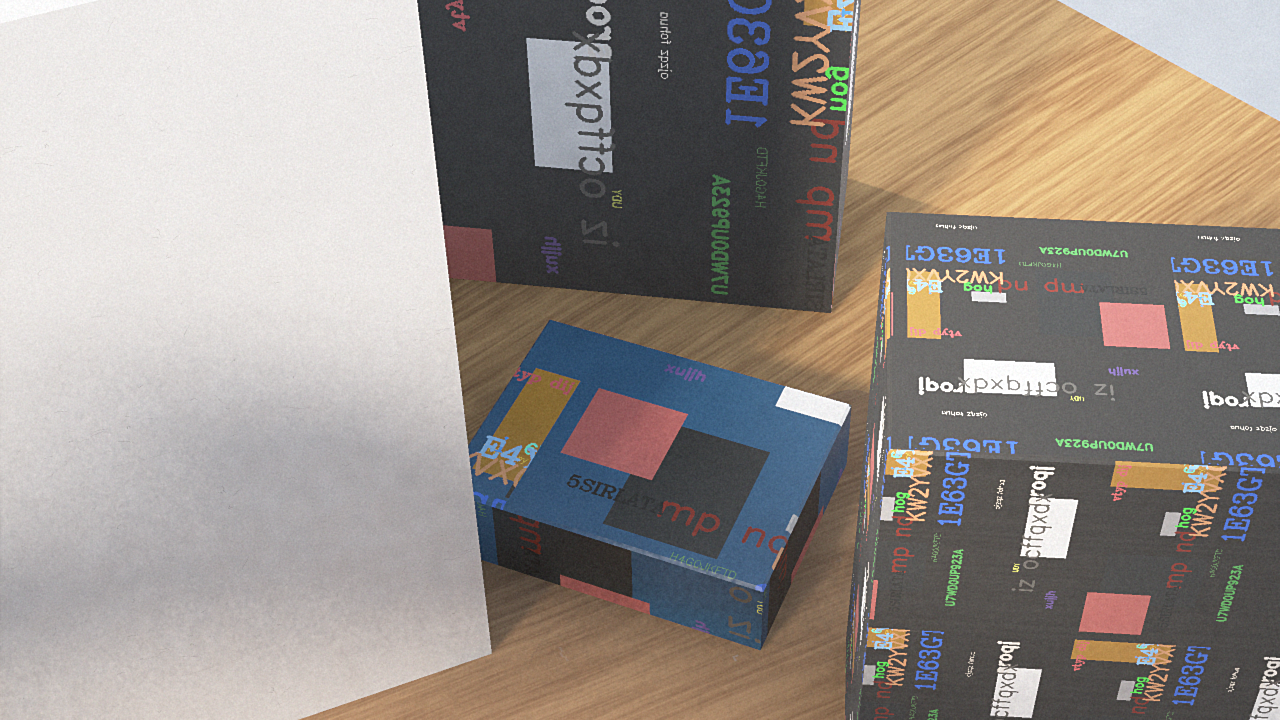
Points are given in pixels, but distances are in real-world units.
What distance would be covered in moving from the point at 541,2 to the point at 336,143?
165 millimetres

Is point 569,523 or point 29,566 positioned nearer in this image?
point 29,566

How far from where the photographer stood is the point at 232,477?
436 mm

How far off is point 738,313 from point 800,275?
24 millimetres

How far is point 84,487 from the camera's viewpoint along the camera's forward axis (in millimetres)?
421

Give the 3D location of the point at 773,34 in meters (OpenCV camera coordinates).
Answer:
(0.036, -0.088, 0.535)

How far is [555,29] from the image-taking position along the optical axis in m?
0.544

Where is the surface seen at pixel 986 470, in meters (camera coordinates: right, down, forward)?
(0.064, 0.020, 0.366)

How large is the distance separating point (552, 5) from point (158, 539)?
0.617 ft

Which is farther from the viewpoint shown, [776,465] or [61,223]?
[776,465]

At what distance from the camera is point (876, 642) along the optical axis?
0.406 meters

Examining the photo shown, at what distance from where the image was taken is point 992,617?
1.301 feet

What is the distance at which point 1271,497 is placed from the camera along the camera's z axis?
36.5 centimetres

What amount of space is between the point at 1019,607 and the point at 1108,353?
0.054 m

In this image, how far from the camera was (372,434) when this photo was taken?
1.458ft

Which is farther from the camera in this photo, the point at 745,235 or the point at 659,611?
the point at 745,235

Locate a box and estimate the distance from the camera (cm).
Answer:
(655, 480), 52.3 cm

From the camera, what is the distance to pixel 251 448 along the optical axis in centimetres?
43.2
